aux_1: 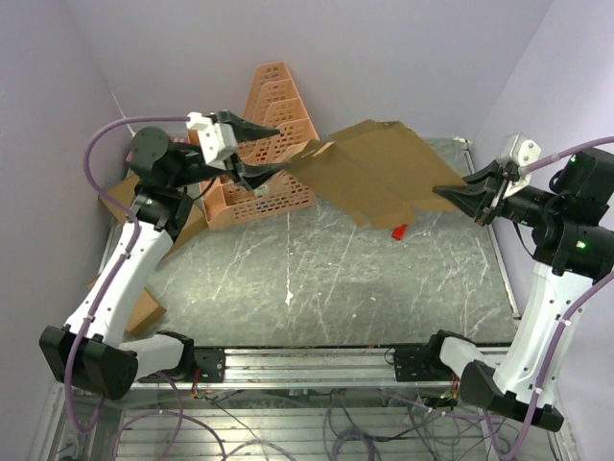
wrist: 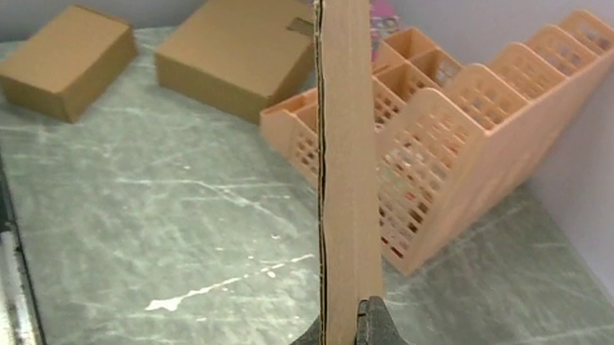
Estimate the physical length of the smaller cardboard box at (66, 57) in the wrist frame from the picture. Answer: 19 centimetres, roughly.
